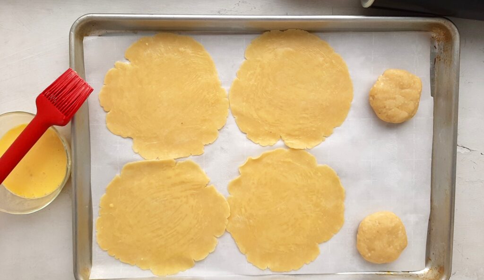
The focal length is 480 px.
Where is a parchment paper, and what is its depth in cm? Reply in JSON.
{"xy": [347, 151], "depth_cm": 57.4}
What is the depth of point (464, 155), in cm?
59.3
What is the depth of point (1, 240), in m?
0.565
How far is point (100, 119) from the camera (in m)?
0.560
